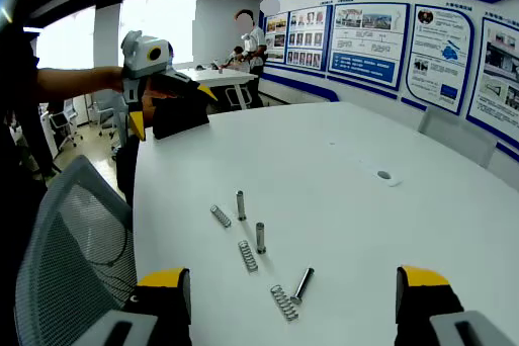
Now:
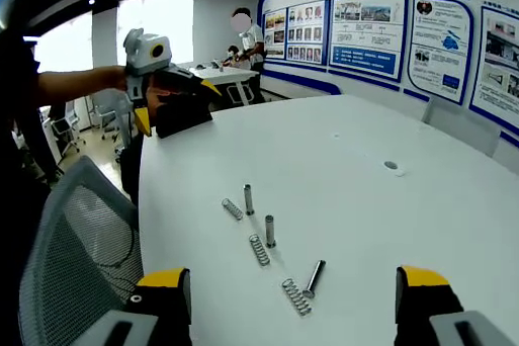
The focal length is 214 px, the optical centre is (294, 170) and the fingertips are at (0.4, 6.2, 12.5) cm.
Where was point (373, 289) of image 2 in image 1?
[362, 297]
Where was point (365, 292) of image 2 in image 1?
[353, 300]
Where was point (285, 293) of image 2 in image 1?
[274, 299]
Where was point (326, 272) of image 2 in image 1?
[314, 280]
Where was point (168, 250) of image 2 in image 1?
[161, 252]
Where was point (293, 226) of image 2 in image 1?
[285, 230]
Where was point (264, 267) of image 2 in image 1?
[252, 273]
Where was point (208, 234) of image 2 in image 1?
[200, 238]
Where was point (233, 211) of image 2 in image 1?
[220, 218]
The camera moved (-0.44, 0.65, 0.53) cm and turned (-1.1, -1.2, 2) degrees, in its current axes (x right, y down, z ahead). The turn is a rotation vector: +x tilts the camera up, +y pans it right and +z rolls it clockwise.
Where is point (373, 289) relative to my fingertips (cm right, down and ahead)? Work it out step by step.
In image 1: (362, 297)
Lens distortion: too large to triangulate
Depth ~ 24.6 cm
Right of the camera ~ 10.9 cm
Down from the camera ~ 16.4 cm
From the fingertips = (right, down, depth) - fingertips = (10.9, 16.4, 24.6) - (0.4, 6.2, 12.5) = (10.5, 10.2, 12.1) cm
If I closed now, would that point be between the fingertips? no
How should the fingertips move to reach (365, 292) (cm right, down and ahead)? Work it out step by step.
In image 1: (353, 300)
Lens distortion: too large to triangulate
Depth ~ 24.3 cm
Right of the camera ~ 9.7 cm
Down from the camera ~ 16.5 cm
From the fingertips = (right, down, depth) - fingertips = (9.7, 16.5, 24.3) - (0.4, 6.2, 12.5) = (9.3, 10.3, 11.8) cm
If I closed now, would that point be between the fingertips? no
